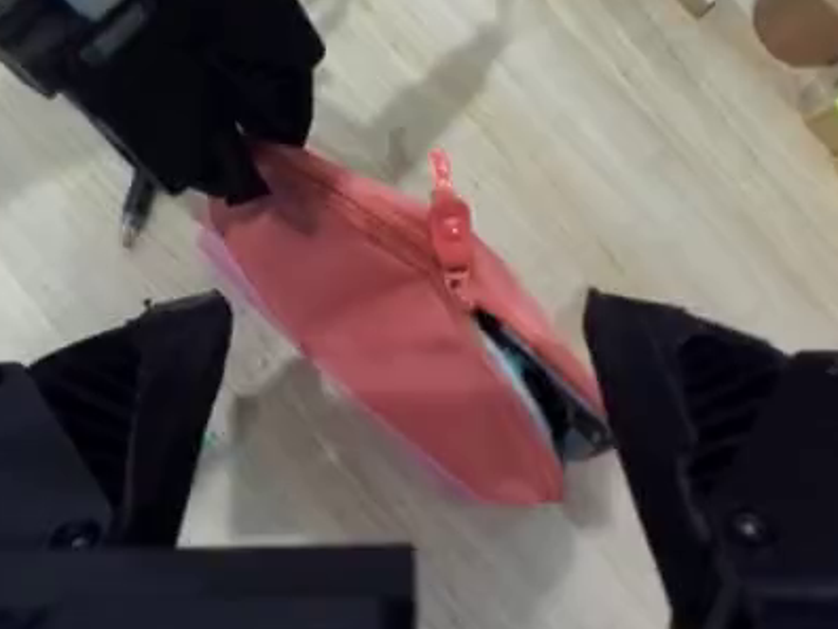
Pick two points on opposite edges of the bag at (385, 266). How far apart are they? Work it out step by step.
Physical size: about 19.9 cm
Endpoints: (263, 146), (580, 457)
Size in the image = sqrt((580 - 263)^2 + (457 - 146)^2) = 444 px
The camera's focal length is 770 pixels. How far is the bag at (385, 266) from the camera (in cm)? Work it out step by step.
Depth = focal length * physical size / size in the image = 770 * 19.9 / 444 = 34.5 cm
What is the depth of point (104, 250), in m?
0.400
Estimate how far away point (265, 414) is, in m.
0.393
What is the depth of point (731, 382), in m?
0.142
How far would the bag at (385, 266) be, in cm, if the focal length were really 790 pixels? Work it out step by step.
Depth = focal length * physical size / size in the image = 790 * 19.9 / 444 = 35.4 cm
